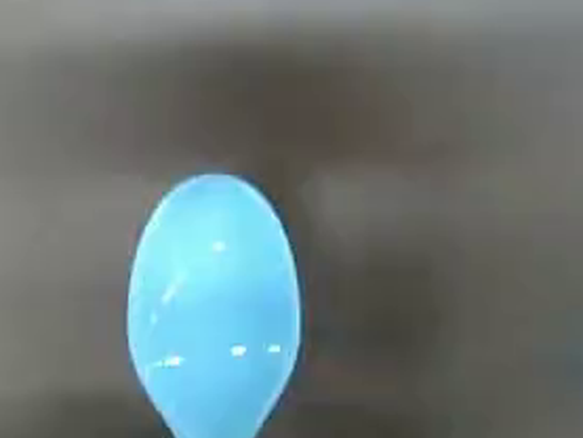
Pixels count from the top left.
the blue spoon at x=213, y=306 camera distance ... 0.143 meters
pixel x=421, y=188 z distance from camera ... 0.182 meters
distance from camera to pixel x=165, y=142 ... 0.182 meters
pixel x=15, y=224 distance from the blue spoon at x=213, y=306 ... 0.068 meters
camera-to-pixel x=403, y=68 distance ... 0.177 meters
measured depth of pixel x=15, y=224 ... 0.187 meters
